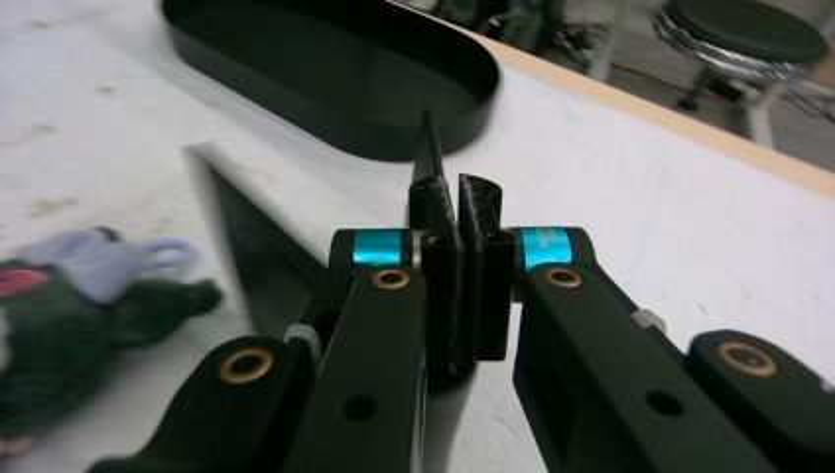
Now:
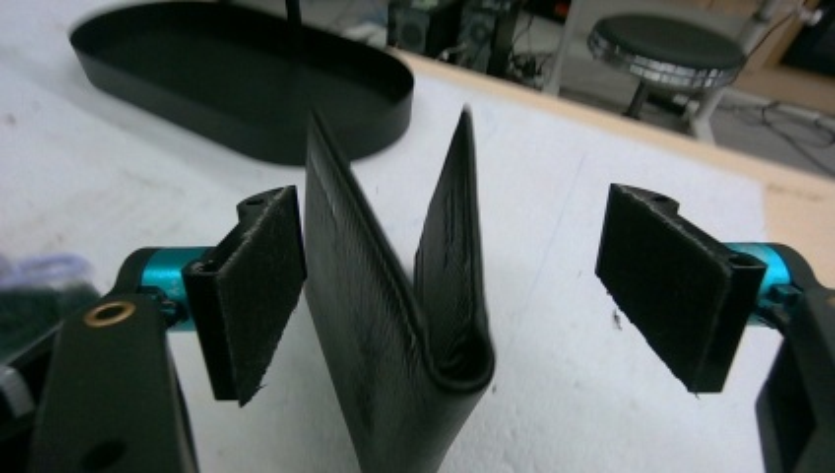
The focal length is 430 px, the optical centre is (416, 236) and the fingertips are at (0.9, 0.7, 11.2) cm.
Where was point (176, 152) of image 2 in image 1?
[264, 136]
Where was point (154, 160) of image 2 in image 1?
[245, 143]
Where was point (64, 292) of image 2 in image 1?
[193, 287]
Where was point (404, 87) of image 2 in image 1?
[487, 80]
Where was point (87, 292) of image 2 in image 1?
[213, 288]
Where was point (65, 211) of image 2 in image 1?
[169, 193]
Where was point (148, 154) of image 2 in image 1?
[238, 136]
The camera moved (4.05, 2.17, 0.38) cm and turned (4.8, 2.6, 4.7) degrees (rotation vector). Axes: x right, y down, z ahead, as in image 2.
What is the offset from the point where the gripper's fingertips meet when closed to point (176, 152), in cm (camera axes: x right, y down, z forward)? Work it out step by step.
Match in image 1: (264, 136)
Lens distortion: small
With the camera's turn undone = (264, 136) rotated by (-4.8, -2.6, -4.7) degrees = (238, 185)
Shift in x = 238 - 176 = 62 px
Pixels from centre = 238 - 416 = -178 px
Depth = (focal length * move right - pixels from centre * move ahead) / shift = (430 * 4.05 - (-178) * 0.38) / 62 = (1741.5 - (-67.64)) / 62 = 1809.14 / 62 = 29.2 cm
Right of the camera ~ -16.5 cm
Down from the camera ~ -5.7 cm
Offset = (right, down, depth) - fingertips = (-16.5, -5.7, 29.2) - (0.9, 0.7, 11.2) = (-17.4, -6.4, 18.0) cm
Between the fingers? no
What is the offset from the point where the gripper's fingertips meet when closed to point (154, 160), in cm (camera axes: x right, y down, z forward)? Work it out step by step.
Match in image 1: (245, 143)
Lens distortion: small
With the camera's turn undone = (245, 143) rotated by (-4.8, -2.6, -4.7) degrees = (219, 194)
Shift in x = 219 - 154 = 65 px
Pixels from centre = 219 - 416 = -197 px
Depth = (focal length * move right - pixels from centre * move ahead) / shift = (430 * 4.05 - (-197) * 0.38) / 65 = (1741.5 - (-74.86)) / 65 = 1816.36 / 65 = 27.9 cm
Right of the camera ~ -17.2 cm
Down from the camera ~ -4.9 cm
Offset = (right, down, depth) - fingertips = (-17.2, -4.9, 27.9) - (0.9, 0.7, 11.2) = (-18.1, -5.6, 16.7) cm
Between the fingers? no
